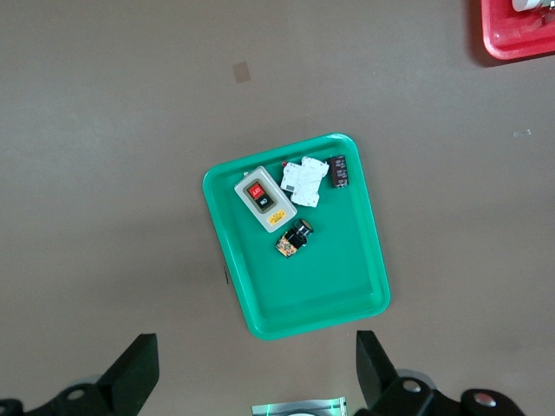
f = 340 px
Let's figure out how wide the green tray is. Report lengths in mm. 264
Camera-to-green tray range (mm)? 622
